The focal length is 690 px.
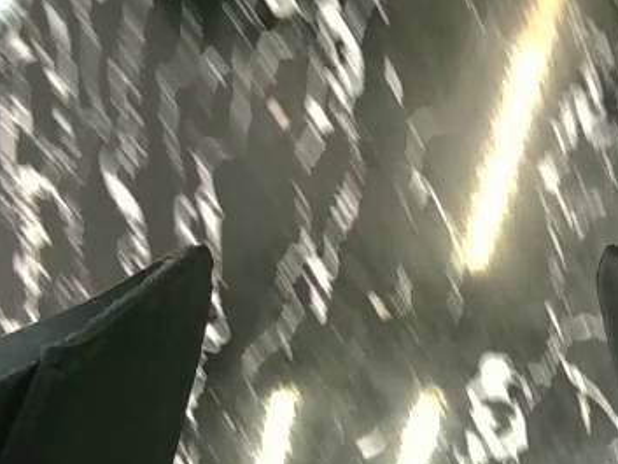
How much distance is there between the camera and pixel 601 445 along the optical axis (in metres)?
0.25

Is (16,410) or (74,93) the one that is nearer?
(16,410)

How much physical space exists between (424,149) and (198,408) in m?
0.22

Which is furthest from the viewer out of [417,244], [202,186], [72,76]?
[72,76]

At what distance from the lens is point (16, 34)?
1.268 ft

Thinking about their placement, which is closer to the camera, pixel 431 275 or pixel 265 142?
pixel 431 275

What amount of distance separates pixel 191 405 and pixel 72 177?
0.463ft

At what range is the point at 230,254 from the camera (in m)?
0.34

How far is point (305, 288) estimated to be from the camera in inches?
12.35

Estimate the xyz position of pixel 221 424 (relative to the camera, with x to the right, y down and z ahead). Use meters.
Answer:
(-0.045, 0.102, 0.387)

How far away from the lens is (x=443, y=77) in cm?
23.7

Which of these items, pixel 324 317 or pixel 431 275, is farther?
pixel 324 317

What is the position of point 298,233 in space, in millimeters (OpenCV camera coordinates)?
(-4, 0, 306)

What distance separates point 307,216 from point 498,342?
9.6 centimetres

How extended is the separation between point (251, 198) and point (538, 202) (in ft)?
0.45

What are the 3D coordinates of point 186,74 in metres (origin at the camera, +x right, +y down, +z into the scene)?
(-0.055, -0.072, 0.317)

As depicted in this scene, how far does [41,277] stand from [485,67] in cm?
32.9

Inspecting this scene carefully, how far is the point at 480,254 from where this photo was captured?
0.825 ft

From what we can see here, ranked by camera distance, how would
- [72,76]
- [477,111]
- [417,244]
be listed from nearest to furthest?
[477,111]
[417,244]
[72,76]

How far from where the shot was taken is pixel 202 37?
0.30 m

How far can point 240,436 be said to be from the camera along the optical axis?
37.9 centimetres

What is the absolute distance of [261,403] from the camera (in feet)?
1.18

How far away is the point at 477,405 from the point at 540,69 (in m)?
0.14
